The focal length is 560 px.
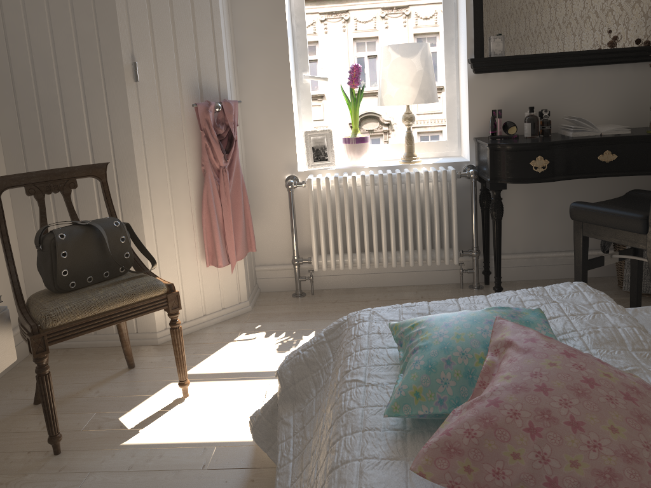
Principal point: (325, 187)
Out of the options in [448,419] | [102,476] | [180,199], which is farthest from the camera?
[180,199]

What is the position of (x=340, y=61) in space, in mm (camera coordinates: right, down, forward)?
(87, -734, 3277)

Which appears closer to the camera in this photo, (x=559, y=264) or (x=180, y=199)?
(x=180, y=199)

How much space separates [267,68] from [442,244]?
1.36m

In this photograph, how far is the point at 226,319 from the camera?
289 cm

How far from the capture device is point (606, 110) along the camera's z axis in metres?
2.99

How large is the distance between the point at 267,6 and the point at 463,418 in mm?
2568

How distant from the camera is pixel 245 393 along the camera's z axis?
2157 millimetres

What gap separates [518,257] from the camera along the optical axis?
124 inches

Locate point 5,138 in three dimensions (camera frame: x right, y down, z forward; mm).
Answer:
(-1447, -223, 2536)

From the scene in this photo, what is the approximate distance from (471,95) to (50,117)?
6.84 feet

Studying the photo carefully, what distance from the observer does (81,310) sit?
6.21 ft

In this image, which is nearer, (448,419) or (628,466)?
(628,466)

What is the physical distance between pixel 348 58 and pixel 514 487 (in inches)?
108

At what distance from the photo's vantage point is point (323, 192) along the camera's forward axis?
316 cm

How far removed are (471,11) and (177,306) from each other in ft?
6.83

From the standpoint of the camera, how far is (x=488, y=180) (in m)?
2.75

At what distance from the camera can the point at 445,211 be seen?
297cm

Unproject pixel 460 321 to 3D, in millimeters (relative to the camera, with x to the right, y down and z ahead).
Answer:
(278, 275, 1155)

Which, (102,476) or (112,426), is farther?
(112,426)

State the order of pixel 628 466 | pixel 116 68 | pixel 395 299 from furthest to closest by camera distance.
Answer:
pixel 395 299
pixel 116 68
pixel 628 466

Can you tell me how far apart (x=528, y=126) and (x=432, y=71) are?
0.58m

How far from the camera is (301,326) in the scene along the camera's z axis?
2740mm
